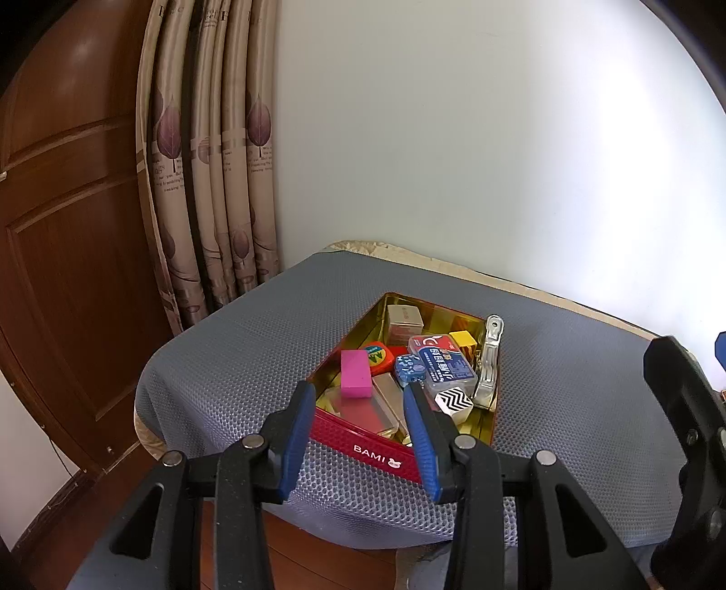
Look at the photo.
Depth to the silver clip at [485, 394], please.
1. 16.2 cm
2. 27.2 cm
2
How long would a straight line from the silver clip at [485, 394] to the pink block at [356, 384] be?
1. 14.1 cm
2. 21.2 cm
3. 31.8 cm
1
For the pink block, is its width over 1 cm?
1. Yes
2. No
1
